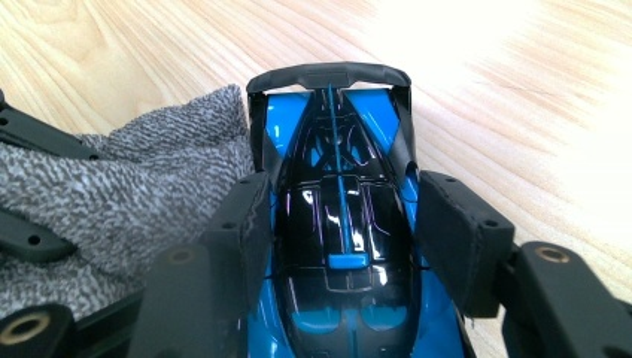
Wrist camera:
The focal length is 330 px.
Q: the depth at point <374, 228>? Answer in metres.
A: Its depth is about 0.09 m.
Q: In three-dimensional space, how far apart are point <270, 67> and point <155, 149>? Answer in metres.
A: About 0.09 m.
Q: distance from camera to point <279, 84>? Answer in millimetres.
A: Around 127 mm.
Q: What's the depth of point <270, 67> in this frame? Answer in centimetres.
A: I'd estimate 19 cm.
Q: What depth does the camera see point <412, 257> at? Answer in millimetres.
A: Its depth is about 88 mm.
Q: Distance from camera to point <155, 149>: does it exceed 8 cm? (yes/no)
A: Yes.
